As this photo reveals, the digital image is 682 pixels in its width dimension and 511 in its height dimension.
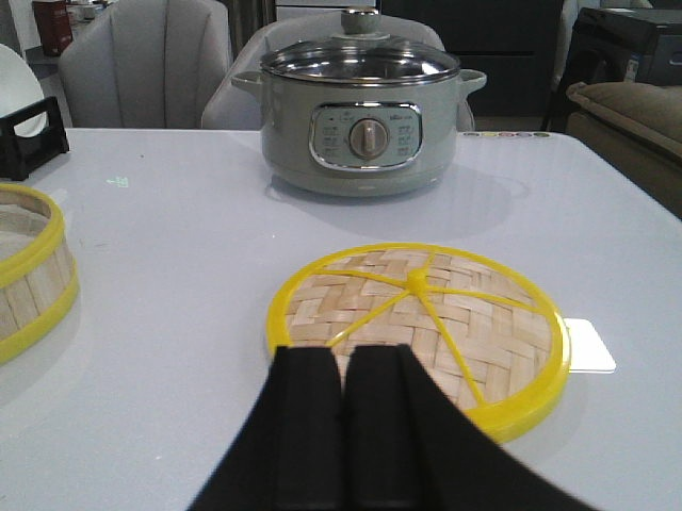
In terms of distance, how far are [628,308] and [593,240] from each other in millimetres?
121

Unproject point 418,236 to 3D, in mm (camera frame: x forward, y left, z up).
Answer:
(545, -84, 7)

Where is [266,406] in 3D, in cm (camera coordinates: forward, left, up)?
(9.2, 1.2, -2.9)

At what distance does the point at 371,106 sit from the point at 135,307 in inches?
11.76

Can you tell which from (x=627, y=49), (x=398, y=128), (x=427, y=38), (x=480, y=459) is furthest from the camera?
(x=627, y=49)

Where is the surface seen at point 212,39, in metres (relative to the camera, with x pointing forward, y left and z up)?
(1.361, 0.322, 0.525)

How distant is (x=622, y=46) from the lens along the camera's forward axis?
1769 mm

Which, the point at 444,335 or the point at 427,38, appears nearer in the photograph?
the point at 444,335

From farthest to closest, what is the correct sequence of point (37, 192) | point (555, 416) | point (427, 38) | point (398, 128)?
point (427, 38) → point (398, 128) → point (37, 192) → point (555, 416)

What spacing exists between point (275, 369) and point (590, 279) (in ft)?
1.45

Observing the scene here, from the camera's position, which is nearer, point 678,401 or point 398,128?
point 678,401

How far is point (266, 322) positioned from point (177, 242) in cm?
18.9

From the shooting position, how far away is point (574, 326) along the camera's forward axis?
41.5cm

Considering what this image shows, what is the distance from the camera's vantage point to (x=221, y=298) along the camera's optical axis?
0.44 m

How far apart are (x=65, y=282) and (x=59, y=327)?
0.121 ft

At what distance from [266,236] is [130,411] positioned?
0.802 feet

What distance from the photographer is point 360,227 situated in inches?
22.16

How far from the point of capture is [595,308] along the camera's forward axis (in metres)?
0.44

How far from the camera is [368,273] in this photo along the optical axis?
41.0cm

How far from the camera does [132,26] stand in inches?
56.91

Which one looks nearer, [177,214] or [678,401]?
[678,401]

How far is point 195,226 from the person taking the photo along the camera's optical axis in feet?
1.84

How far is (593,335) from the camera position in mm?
404
